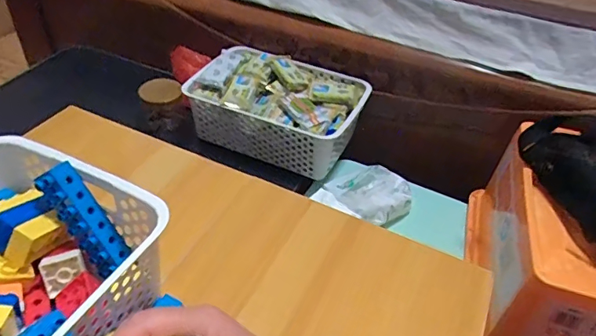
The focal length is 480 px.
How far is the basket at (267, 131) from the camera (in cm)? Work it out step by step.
Edge pixels: (185, 82), (350, 140)
Physical span ≈ 33.6 cm
Span in the image = sqrt((350 - 185)^2 + (140 - 82)^2) = 175 px
Distance from the camera = focal length * physical span / span in the image = 480 * 33.6 / 175 = 92.2 cm
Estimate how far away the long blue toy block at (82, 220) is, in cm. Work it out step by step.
Edge pixels: (48, 170), (118, 266)
Physical span ≈ 10.7 cm
Span in the image = sqrt((118 - 48)^2 + (266 - 170)^2) = 119 px
Distance from the camera = focal length * physical span / span in the image = 480 * 10.7 / 119 = 43.2 cm
